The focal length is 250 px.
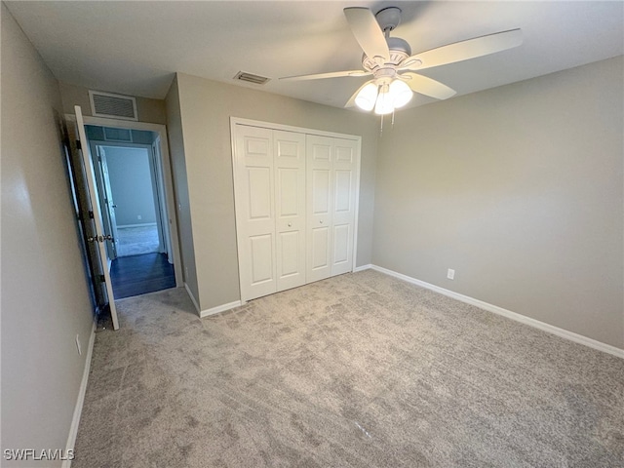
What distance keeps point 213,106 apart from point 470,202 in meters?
2.91

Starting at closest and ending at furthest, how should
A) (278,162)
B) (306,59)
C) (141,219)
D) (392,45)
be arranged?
(392,45), (306,59), (278,162), (141,219)

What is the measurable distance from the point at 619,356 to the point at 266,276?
129 inches

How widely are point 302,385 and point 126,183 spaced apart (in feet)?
26.5

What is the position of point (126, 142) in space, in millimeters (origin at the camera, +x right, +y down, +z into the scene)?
(-3004, -1474, 4000)

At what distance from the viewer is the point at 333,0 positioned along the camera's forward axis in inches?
51.1

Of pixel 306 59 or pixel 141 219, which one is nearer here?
pixel 306 59

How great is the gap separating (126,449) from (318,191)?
2813mm

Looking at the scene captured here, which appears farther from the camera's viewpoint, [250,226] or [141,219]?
[141,219]

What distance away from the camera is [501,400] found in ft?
5.38

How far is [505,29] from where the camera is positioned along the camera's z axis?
155 centimetres

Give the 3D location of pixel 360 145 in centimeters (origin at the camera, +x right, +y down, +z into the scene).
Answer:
(69, -126, 354)

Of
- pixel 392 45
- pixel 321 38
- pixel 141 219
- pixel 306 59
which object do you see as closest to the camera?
pixel 392 45

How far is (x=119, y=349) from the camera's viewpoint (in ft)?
6.90

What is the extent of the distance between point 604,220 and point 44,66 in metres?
4.63

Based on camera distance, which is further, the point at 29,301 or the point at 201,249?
the point at 201,249

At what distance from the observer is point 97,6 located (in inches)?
52.9

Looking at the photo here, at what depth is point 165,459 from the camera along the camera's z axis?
127cm

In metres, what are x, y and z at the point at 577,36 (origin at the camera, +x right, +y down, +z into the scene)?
(1.74, -1.29, 1.62)

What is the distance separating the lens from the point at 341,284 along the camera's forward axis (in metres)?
3.45

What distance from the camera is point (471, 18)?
4.72ft

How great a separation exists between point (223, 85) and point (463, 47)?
2049 mm

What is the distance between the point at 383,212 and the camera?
3.78m
